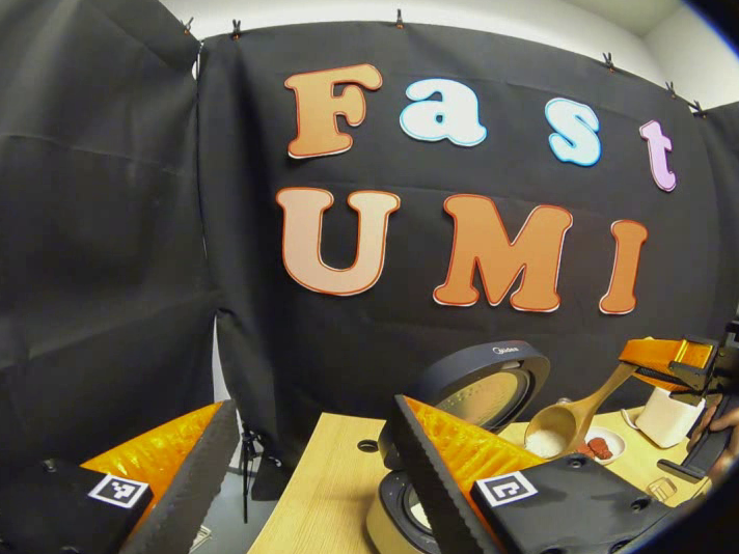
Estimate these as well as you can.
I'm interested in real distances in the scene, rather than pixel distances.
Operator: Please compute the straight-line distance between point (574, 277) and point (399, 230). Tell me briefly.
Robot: Roughly 52.6 cm in a straight line.
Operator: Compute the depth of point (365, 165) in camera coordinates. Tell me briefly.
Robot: 82.6 cm, roughly.
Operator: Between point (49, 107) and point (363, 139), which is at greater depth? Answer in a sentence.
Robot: It would be point (363, 139).
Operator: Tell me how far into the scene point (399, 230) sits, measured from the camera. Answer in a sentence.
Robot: Point (399, 230) sits about 83.4 cm away.
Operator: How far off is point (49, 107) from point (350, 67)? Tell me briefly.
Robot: Close to 80.1 cm.
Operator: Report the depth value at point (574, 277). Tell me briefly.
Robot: About 80.9 cm from the camera.
